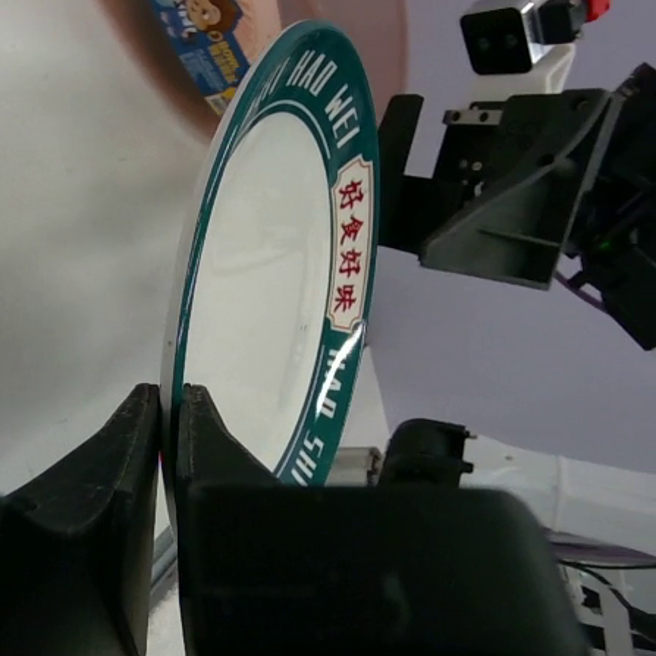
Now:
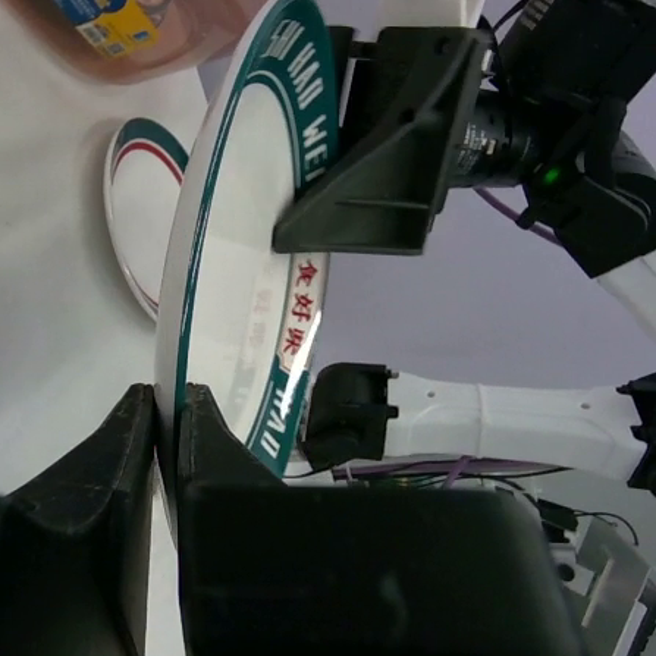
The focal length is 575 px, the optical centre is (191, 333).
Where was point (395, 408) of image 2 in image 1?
[470, 464]
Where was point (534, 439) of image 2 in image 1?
[618, 518]
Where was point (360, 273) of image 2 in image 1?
[445, 340]
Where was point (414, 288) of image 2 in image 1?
[501, 359]
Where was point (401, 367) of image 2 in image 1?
[482, 432]
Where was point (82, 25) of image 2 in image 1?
[210, 96]
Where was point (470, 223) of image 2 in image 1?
[563, 300]
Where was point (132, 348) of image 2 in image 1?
hidden
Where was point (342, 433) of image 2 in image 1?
[415, 488]
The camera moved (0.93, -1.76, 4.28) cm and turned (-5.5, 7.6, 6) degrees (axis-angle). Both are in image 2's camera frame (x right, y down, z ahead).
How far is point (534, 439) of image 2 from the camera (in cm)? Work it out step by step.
In image 1: (618, 518)
Lens distortion: too large to triangulate
Estimated depth ≈ 46.5 cm
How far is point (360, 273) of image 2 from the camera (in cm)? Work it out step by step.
In image 1: (445, 340)
Lens distortion: small
Corrected for the turn = (445, 340) rotated by (5.5, -7.6, -6) degrees = (356, 264)
Shift in y = 264 - 273 = -9 px, too small to triangulate
Estimated depth ≈ 79.7 cm
